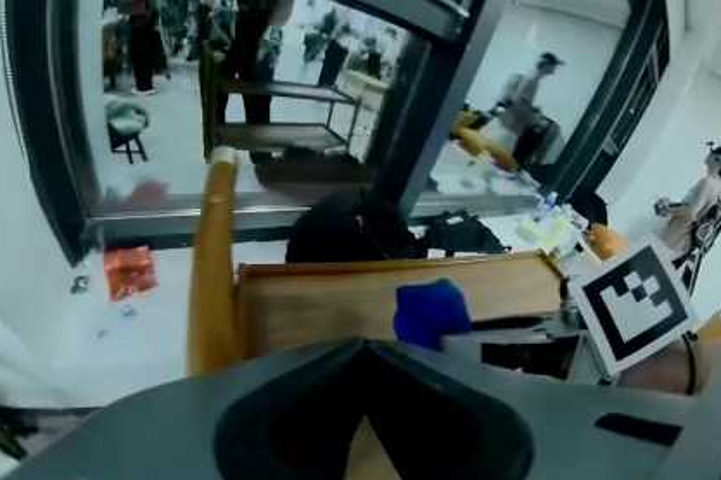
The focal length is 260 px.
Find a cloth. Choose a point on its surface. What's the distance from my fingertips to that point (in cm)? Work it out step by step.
Where the fingertips would meet: pixel (376, 335), depth ≈ 11.0 cm
Cloth: pixel (431, 309), depth ≈ 22.4 cm
Forward = object depth - fingertip depth = 22.4 - 11.0 = 11.4 cm
Right of the fingertips ≈ 5.8 cm
Down from the fingertips ≈ 3.3 cm
Total distance = sqrt(forward^2 + right^2 + down^2) = sqrt(11.4^2 + 5.8^2 + 3.3^2) = 13.2 cm
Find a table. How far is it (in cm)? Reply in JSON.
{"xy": [317, 294], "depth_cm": 31.6}
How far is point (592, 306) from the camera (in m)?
0.122
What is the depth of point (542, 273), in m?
0.505
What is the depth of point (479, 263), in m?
0.467
